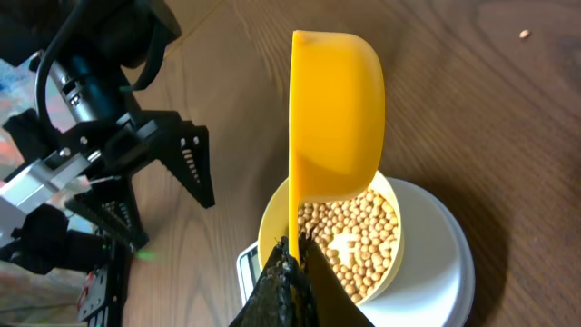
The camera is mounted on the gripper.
Query: Less than 440 mm between the lens and the spot at x=528, y=176?
Result: yep
Query: The spot at x=349, y=242 closer than the spot at x=35, y=270?
Result: yep
Query: Camera distance of the spot at x=192, y=108? (Unit: mm) Digits only.
Result: 616
Query: Estimate the distance that separates the spot at x=192, y=108 and the spot at x=528, y=176. (Unit: mm) Digits only.
Result: 563
